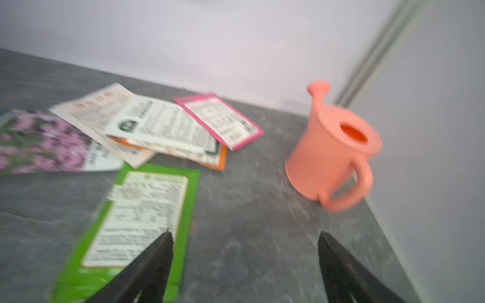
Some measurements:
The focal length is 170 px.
The Euclidean distance from the gripper fingertips to the salmon-pink watering can is 188 millimeters.
Distance from the fingertips to the orange-edged packet: 195 millimeters.
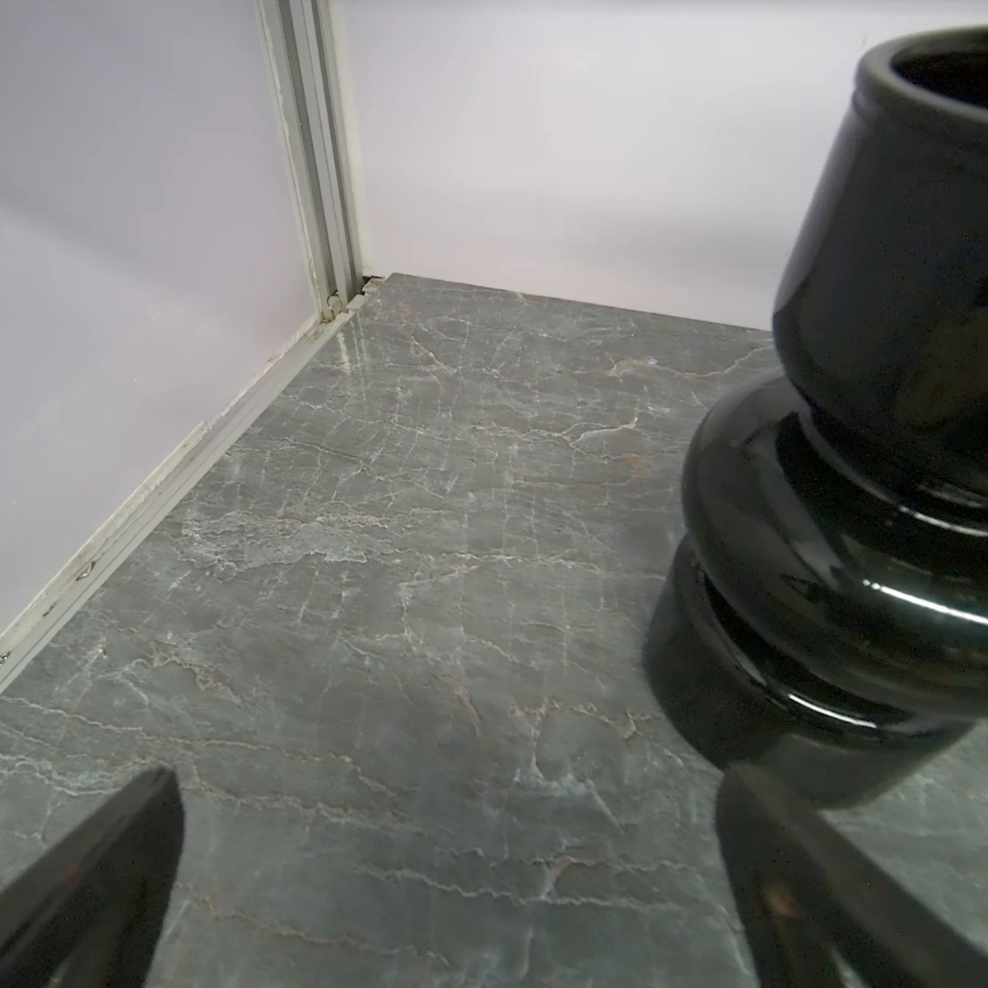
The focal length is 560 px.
The Euclidean distance from the gripper fingertips to the black pot @ (x=924, y=427) is 110 millimeters.
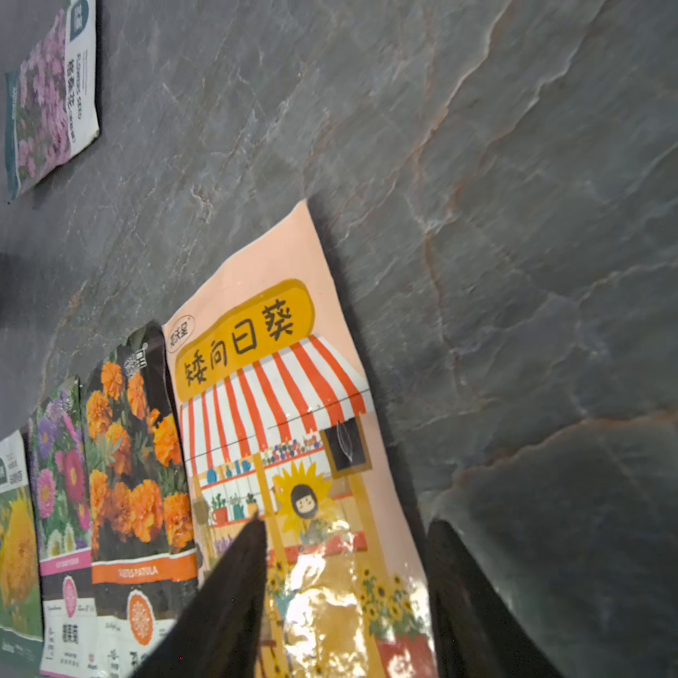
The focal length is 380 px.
The Euclidean distance from the gripper fingertips to the peach packet @ (x=284, y=422) is 53 millimeters.
